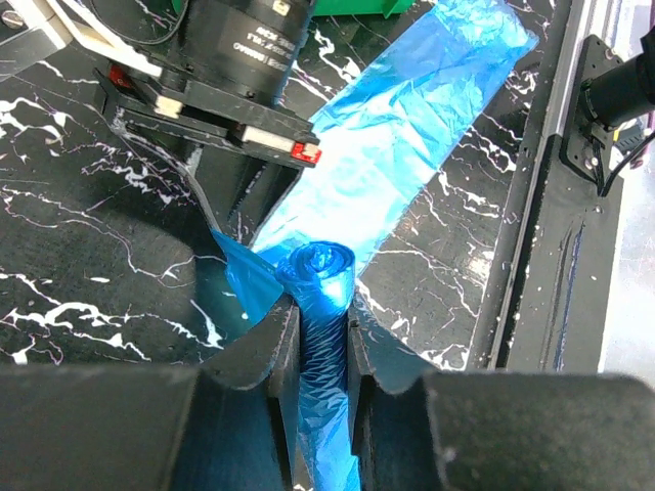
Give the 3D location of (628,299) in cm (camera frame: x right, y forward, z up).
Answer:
(34.6, 45.5, -5.8)

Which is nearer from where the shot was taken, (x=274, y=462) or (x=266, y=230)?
(x=274, y=462)

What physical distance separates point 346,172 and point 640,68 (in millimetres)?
347

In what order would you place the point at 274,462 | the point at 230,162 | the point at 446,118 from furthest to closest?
the point at 446,118, the point at 230,162, the point at 274,462

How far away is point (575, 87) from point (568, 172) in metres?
0.112

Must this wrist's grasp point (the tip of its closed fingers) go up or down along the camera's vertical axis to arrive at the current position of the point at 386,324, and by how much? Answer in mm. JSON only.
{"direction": "down", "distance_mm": 42}

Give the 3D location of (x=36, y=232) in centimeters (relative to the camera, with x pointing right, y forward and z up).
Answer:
(-17.9, 24.1, 1.0)

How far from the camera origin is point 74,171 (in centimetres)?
25.5

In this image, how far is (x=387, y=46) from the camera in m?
0.377

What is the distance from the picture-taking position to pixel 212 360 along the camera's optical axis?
0.276 ft

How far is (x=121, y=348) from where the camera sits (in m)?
0.249

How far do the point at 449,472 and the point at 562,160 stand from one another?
1.640 feet

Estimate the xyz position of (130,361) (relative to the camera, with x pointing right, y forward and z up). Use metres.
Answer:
(-0.125, 0.249, -0.071)

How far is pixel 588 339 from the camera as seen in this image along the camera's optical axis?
1.358 feet

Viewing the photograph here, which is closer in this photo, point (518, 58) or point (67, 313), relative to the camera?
point (67, 313)

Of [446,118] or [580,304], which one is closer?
[446,118]

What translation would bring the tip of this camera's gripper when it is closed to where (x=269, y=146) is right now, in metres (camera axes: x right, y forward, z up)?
(-0.027, 0.048, 0.070)

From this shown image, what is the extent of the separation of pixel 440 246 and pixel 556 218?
162mm

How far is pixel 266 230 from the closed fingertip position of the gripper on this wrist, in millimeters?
159

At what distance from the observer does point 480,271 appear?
1.232 feet

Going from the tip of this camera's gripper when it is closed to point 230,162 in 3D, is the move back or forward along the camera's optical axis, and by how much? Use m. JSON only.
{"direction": "forward", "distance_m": 0.064}

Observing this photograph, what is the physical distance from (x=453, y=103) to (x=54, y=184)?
34.4cm

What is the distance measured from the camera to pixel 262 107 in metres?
0.181

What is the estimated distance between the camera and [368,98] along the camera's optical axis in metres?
0.353

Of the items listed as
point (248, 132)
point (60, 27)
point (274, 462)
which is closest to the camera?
point (274, 462)

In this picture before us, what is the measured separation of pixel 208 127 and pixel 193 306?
13.4 centimetres

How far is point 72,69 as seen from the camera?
0.264 m
